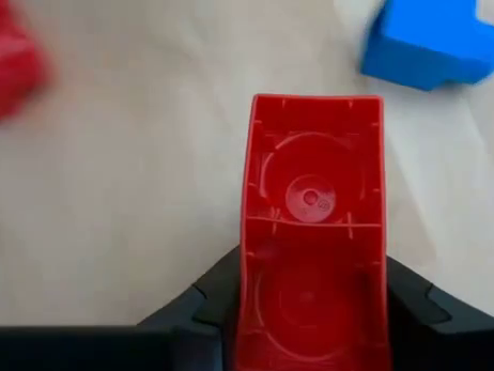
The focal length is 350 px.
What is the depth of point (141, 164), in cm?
15.9
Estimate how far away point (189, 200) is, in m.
0.16
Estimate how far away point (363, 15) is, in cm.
17.8
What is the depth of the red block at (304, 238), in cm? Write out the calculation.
Physical size ~ 3.1 cm
Edges: (242, 238), (384, 240)
Size in pixels = sqrt((384 - 242)**2 + (240 - 238)**2) = 142 px
Depth = focal length * physical size / size in pixels = 350 * 3.1 / 142 = 7.6 cm
